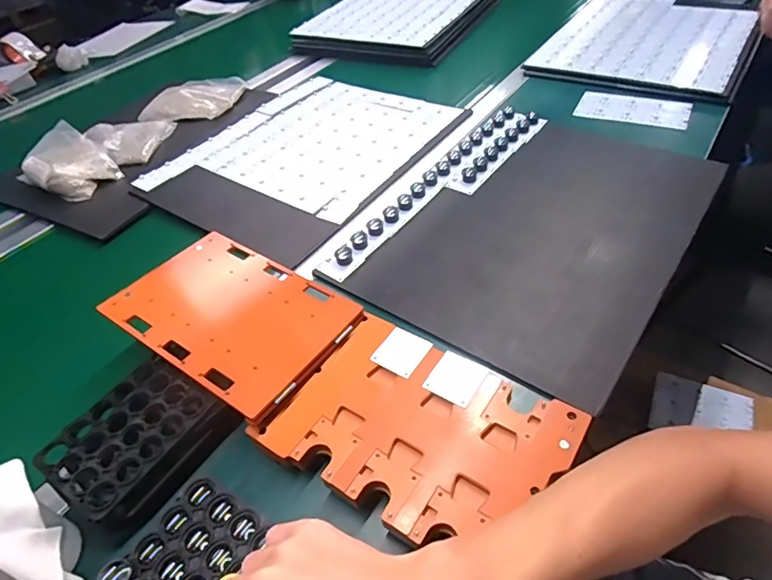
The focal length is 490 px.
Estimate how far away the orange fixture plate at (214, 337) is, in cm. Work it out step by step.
Edge pixels: (97, 307), (362, 314)
Physical size ≈ 27.9 cm
Apparent size = sqrt((362 - 97)^2 + (314 - 307)^2) = 265 px
Distance from the camera = focal length * physical size / apparent size = 490 * 27.9 / 265 = 51.6 cm
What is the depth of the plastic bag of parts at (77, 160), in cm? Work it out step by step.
Edge pixels: (47, 131), (116, 180)
Physical size ≈ 14.3 cm
Apparent size = sqrt((116 - 47)^2 + (180 - 131)^2) = 85 px
Distance from the camera = focal length * physical size / apparent size = 490 * 14.3 / 85 = 82.4 cm
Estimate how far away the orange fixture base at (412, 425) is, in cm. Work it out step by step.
Edge pixels: (246, 431), (589, 416)
Physical size ≈ 30.3 cm
Apparent size = sqrt((589 - 246)^2 + (431 - 416)^2) = 343 px
Distance from the camera = focal length * physical size / apparent size = 490 * 30.3 / 343 = 43.3 cm
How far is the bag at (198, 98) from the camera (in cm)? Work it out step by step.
Edge pixels: (145, 106), (241, 97)
Physical size ≈ 19.7 cm
Apparent size = sqrt((241 - 145)^2 + (106 - 97)^2) = 96 px
Distance from the camera = focal length * physical size / apparent size = 490 * 19.7 / 96 = 100.6 cm
